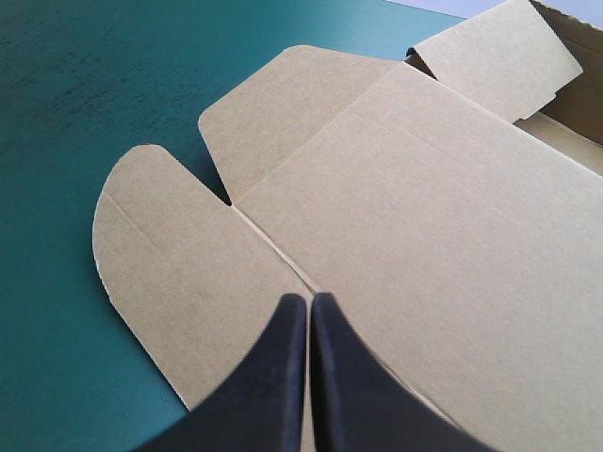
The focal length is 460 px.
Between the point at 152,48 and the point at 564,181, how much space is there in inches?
16.89

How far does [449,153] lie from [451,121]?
3.0 centimetres

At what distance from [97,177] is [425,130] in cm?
26.0

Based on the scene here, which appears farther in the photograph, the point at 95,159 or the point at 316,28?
the point at 316,28

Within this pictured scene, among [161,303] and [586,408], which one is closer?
[586,408]

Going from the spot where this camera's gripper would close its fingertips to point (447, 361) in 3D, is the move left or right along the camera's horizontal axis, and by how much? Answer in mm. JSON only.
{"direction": "right", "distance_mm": 80}

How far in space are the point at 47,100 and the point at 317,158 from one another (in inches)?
10.69

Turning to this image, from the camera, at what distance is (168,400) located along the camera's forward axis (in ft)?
0.871

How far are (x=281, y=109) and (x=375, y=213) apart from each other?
126 millimetres

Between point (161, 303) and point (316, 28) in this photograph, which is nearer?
point (161, 303)

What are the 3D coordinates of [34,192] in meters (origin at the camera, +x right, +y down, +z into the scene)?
(-0.203, -0.009, 0.358)

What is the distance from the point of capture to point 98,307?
299 millimetres

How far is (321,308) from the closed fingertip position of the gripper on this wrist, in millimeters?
17

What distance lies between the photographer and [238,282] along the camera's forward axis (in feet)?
0.972

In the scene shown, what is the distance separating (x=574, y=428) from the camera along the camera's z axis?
0.238 meters

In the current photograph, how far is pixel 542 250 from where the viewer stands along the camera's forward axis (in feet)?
0.943

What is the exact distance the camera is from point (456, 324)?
27.0 centimetres

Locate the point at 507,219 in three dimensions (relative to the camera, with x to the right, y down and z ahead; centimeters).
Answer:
(13.3, 1.0, 30.1)

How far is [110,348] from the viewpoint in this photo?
0.281 metres

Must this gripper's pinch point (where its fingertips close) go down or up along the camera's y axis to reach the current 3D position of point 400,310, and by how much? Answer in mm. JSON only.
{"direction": "down", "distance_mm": 31}

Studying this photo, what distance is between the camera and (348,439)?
61 mm

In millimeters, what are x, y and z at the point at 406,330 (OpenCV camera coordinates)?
(62, 73, 272)

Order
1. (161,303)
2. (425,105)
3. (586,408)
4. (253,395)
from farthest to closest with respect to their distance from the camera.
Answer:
(425,105) > (161,303) > (586,408) > (253,395)

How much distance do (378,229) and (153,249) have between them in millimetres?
153

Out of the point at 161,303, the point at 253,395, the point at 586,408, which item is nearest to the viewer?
the point at 253,395

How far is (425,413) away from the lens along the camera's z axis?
0.227 ft

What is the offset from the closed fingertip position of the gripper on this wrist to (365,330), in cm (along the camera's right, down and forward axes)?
(3.6, 4.2, 15.2)
